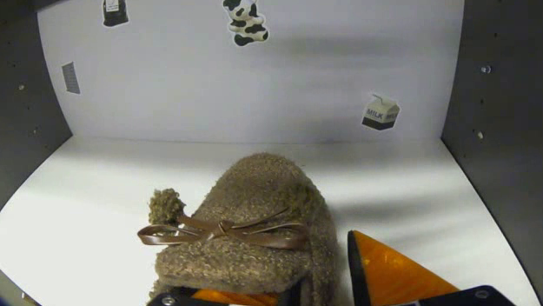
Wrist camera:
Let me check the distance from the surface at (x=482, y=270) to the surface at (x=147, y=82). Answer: 0.357 m.
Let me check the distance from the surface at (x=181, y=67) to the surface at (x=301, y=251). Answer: 0.228 m.
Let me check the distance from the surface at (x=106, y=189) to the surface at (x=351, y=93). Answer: 0.280 m.
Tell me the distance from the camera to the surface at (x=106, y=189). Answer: 0.255 m.
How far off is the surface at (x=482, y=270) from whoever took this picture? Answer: 0.135 m.
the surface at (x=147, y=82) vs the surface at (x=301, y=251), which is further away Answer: The surface at (x=147, y=82).
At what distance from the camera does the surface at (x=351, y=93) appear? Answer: 0.255 m.
